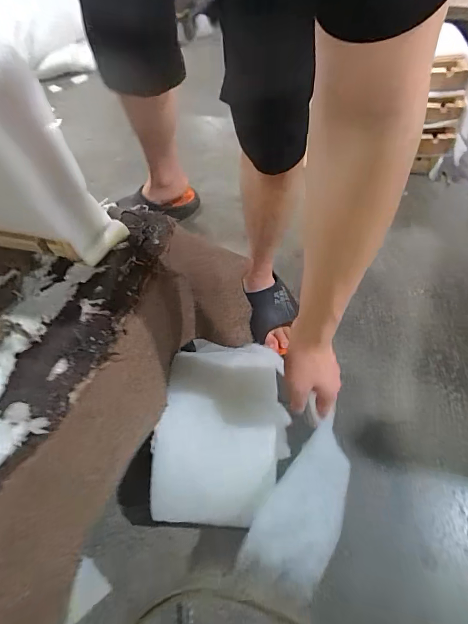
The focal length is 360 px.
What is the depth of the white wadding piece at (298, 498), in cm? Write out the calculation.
Edges: (333, 411), (253, 582)
Real size ≈ 27.0 cm
Apparent size = √((333 - 253)² + (582 - 411)²) = 189 px
Distance = focal length · real size / apparent size = 360 · 27.0 / 189 = 51.4 cm
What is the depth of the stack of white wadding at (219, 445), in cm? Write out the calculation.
Edges: (217, 344), (217, 526)
Real size ≈ 27.3 cm
Apparent size = 526 - 344 = 182 px
Distance = focal length · real size / apparent size = 360 · 27.3 / 182 = 54.0 cm
